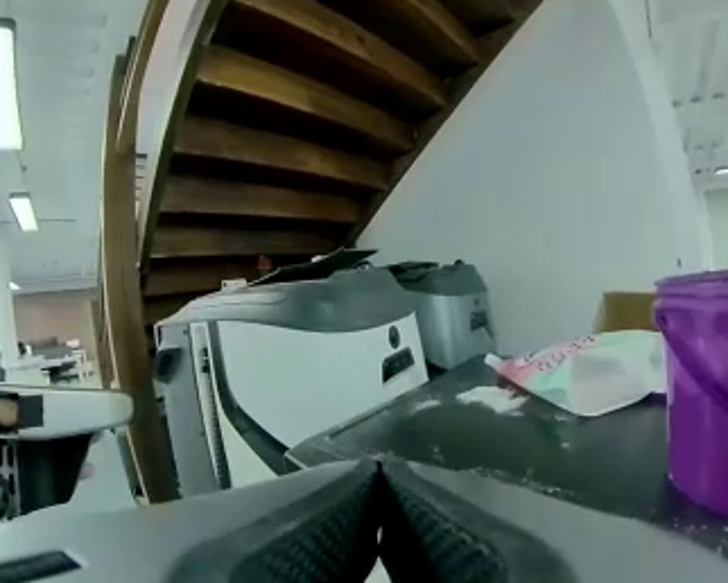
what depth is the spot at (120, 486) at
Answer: 175.9 cm
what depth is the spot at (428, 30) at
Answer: 116.6 cm
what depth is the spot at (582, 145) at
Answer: 116.8 cm
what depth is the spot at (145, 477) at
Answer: 130.3 cm
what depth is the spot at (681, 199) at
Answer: 110.9 cm
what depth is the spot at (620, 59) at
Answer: 102.1 cm
